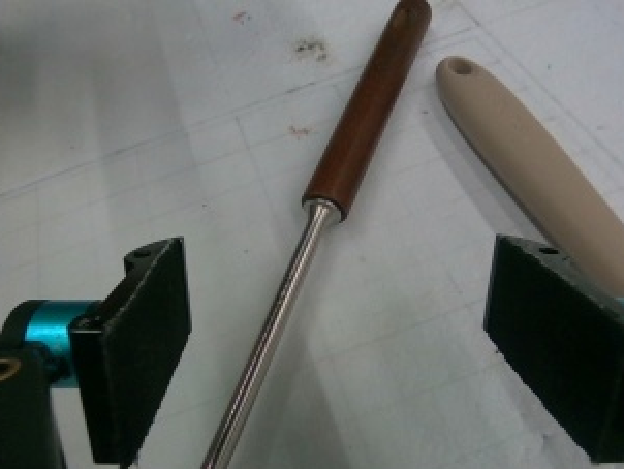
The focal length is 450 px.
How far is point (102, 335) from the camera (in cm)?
6.6
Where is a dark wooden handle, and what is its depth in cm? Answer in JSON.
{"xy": [344, 162], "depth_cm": 16.0}
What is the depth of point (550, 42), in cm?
20.2
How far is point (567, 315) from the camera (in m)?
0.073
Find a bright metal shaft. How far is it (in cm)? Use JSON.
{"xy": [323, 211], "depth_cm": 15.3}
